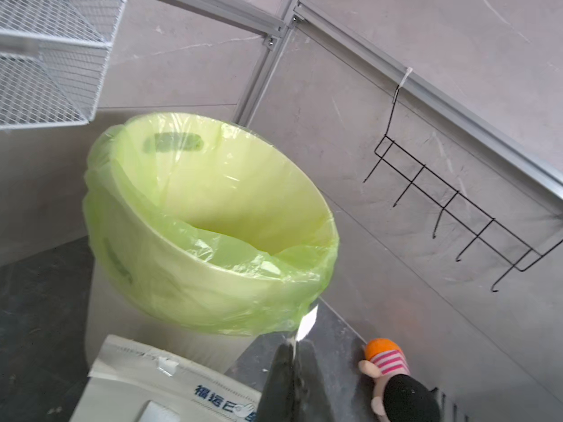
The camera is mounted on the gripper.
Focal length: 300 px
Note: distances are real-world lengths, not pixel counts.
distance from the point at x=45, y=218 to the point at x=325, y=92? Roughly is fine.
Straight line: 22 in.
Next: depth of the point at x=325, y=92 minus depth of the point at x=512, y=62. Roughly is fine.
My estimate is 7 in.
Distance, the point at x=62, y=200 to the point at x=390, y=31? Roughly is fine.
~25 in
Along the viewing direction, how far away is the point at x=390, y=31? Roughly is fine.
The depth is 22 in.
How far is the point at x=444, y=136 from where the picture was taken? Roughly is fine.
22 in.
If you stretched a string from the point at x=46, y=162 straight to the point at x=444, y=136, how long would it be? Roughly is fine.
26 in
Camera distance of the point at x=46, y=162? Roughly is fine.
The point at x=46, y=162 sits about 17 in away.
Range to the point at x=45, y=218? Roughly is fine.
The camera is 20 in from the point at x=45, y=218.
